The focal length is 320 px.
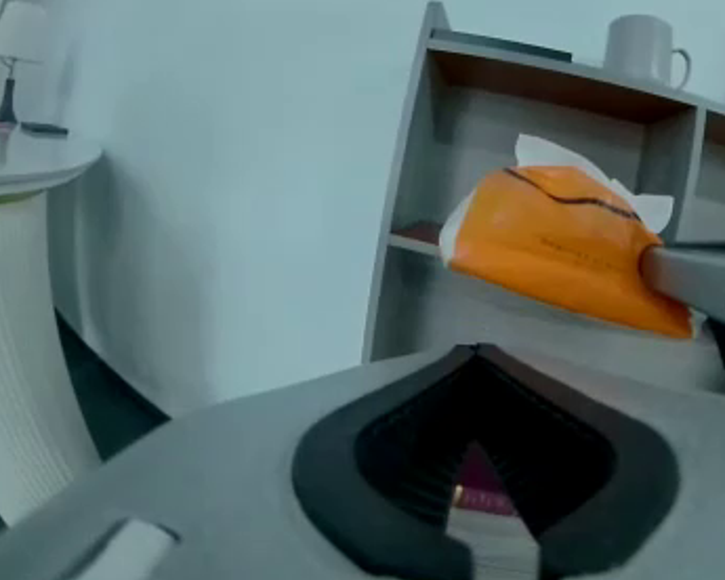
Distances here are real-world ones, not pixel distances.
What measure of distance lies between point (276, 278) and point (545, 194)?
0.503 m

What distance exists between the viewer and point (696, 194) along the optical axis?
262 mm

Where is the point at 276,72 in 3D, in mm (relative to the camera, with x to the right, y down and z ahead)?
(-171, -348, 477)

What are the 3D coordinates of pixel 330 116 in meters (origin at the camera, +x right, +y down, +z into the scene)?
(-0.063, -0.258, 0.456)

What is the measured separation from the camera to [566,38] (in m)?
0.274

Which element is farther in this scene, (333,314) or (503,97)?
(333,314)

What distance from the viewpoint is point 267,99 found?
0.497m

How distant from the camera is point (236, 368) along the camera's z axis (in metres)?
0.707

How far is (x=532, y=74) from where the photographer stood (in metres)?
0.239

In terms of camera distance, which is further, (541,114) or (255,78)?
(255,78)

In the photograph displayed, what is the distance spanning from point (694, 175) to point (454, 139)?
30.8 centimetres

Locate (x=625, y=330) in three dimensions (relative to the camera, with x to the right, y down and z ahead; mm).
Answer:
(368, 87, 370)

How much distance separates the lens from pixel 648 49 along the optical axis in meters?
0.170

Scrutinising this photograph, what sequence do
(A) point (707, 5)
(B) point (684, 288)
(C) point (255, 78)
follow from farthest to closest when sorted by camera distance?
(C) point (255, 78) → (A) point (707, 5) → (B) point (684, 288)

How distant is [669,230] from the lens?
22.3 cm

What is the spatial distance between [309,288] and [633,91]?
1.764 ft

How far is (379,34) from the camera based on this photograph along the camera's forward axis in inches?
15.16

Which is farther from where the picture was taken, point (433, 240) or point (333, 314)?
point (333, 314)

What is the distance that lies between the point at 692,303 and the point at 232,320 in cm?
69.7

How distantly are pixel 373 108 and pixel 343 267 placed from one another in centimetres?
24.9

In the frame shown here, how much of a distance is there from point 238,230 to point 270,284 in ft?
0.368

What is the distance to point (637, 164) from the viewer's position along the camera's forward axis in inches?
11.40

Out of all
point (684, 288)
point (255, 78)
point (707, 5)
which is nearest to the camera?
point (684, 288)
